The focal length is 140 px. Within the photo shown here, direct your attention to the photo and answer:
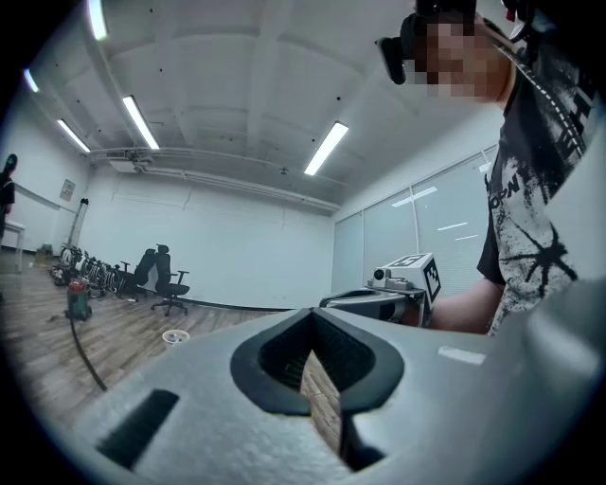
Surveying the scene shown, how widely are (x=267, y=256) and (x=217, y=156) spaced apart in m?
2.68

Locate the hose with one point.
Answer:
(88, 366)

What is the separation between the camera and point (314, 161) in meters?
2.22

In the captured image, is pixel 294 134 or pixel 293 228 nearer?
pixel 294 134

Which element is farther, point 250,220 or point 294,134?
point 250,220

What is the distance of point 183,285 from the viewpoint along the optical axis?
207.2cm

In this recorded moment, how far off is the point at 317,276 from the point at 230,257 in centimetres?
214.3

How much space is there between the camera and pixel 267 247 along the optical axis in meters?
3.30

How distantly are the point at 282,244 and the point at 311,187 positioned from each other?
170.8 cm

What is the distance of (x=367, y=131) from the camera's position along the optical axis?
223.1 centimetres

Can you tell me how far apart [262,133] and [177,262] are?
3.34 meters

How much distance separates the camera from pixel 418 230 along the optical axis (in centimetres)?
167.0

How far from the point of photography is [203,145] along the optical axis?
264.9cm

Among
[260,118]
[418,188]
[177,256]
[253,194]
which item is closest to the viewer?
[418,188]

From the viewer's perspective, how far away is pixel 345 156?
2.96 m

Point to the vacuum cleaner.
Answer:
(78,301)

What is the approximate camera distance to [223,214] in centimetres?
303.5

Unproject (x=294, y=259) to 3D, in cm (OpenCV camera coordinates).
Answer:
(-34.1, 44.1, 349.9)

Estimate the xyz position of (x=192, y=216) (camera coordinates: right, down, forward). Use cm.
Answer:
(-265.3, -56.6, 274.3)
